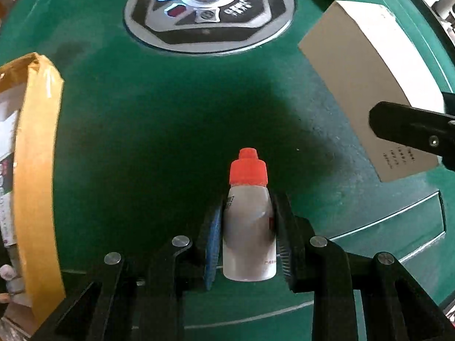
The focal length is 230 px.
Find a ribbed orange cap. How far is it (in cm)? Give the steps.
Location: (249, 168)
Edges: (230, 166), (266, 167)
Size in pixels = sqrt((266 - 230)**2 + (167 - 166)**2) = 36 px
Actual size ~ 1.9 cm
Distance = focal length * actual size / size in pixels = 230 * 1.9 / 36 = 12.1 cm
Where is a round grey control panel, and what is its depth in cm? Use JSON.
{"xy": [210, 13], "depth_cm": 19.8}
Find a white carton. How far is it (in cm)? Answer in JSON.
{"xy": [367, 78], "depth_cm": 10.2}
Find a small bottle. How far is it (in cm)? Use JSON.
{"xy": [248, 229], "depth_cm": 10.2}
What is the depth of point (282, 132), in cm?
16.9
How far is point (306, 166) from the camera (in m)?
0.163
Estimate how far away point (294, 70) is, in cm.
18.7
